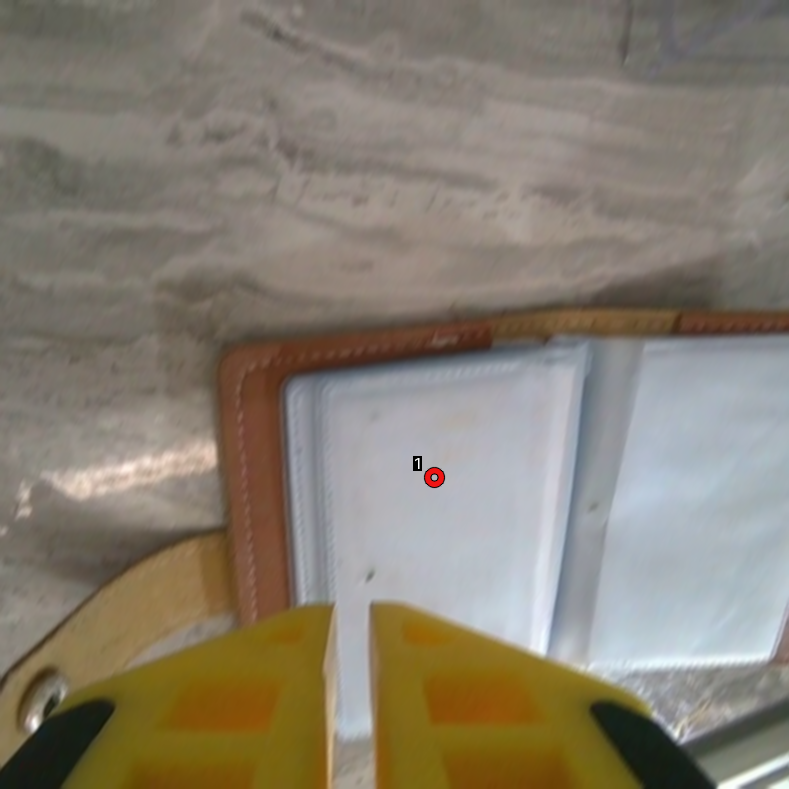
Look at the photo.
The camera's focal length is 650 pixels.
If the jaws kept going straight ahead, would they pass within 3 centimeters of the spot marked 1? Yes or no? Yes.
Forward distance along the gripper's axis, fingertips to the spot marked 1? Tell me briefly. The spot marked 1 is 4.4 centimeters ahead.
